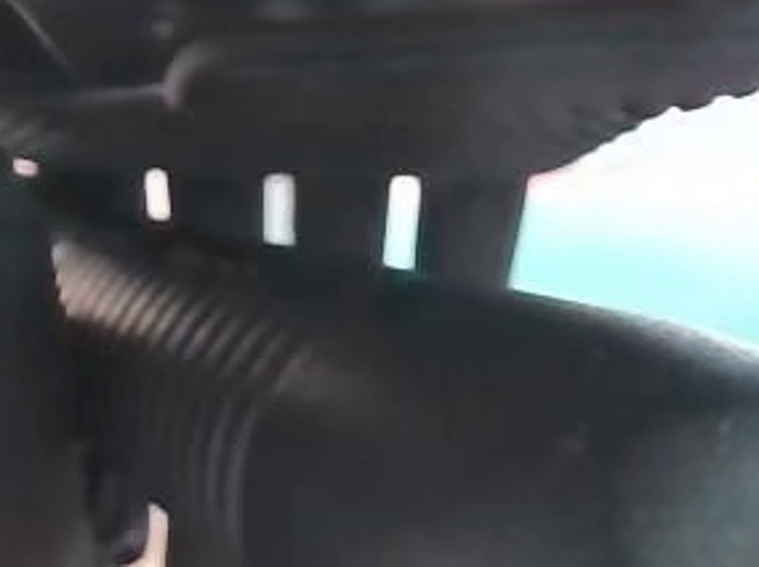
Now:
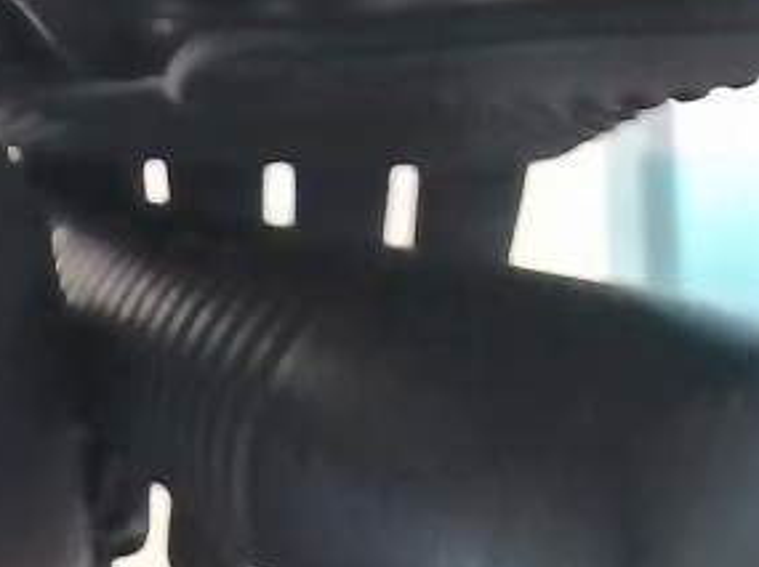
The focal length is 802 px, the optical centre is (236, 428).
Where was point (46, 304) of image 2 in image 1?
on the gripper
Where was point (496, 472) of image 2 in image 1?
moved
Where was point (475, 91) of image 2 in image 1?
on the gripper
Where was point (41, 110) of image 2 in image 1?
on the gripper
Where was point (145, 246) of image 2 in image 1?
on the gripper
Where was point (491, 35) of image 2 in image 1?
on the gripper
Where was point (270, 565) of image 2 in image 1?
on the gripper
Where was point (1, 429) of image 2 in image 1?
on the gripper
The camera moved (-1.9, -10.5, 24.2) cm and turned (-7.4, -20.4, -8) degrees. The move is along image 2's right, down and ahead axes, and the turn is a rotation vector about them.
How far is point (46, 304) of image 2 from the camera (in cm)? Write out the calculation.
Same point in image 1: it moves with the camera, so can't triangulate
Depth ≈ 8.3 cm
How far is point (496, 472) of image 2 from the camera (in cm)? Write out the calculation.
Same point in image 1: it moved, so can't triangulate
Depth ≈ 6.7 cm
